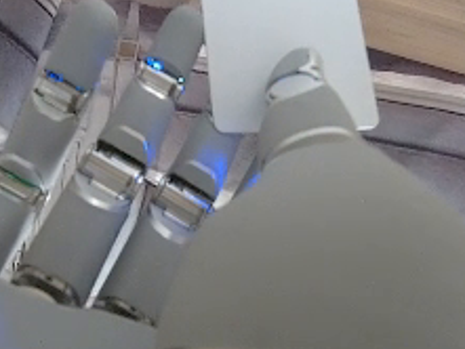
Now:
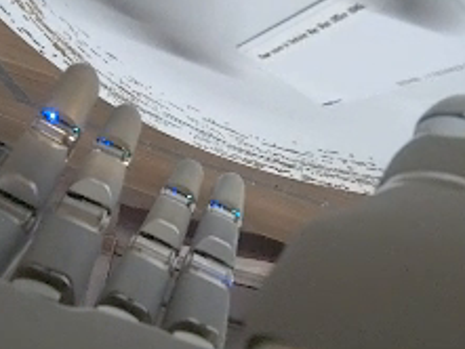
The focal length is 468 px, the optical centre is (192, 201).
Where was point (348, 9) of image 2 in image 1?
out of view
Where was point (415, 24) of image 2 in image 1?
out of view
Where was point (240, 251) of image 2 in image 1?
hidden
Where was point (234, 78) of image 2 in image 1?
out of view
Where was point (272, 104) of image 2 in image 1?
out of view
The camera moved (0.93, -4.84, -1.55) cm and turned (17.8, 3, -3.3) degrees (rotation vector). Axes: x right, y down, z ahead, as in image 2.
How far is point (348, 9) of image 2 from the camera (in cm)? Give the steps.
In image 1: out of view, so can't triangulate
Depth ≈ 15.3 cm
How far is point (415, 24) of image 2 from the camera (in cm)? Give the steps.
In image 1: out of view, so can't triangulate
Depth ≈ 14.8 cm
